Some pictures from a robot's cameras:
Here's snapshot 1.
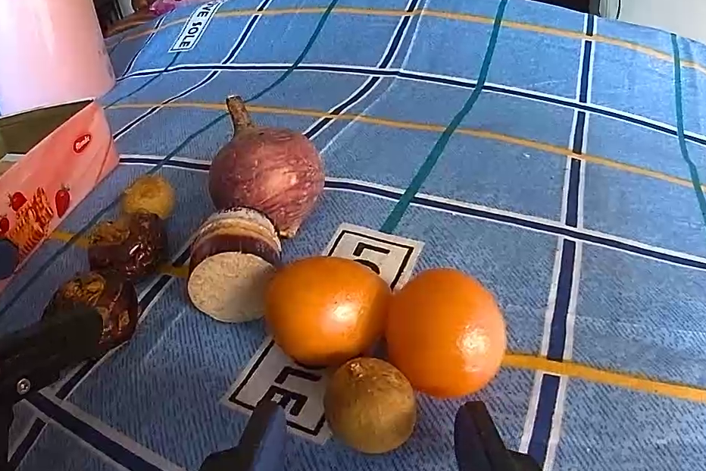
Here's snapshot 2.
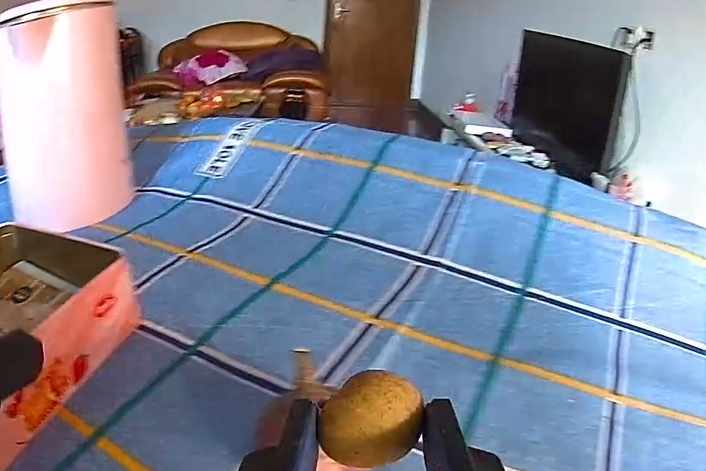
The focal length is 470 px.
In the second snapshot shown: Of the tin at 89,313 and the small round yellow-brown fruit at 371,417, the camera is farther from the tin.
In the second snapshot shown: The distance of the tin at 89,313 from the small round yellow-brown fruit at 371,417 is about 0.194 m.
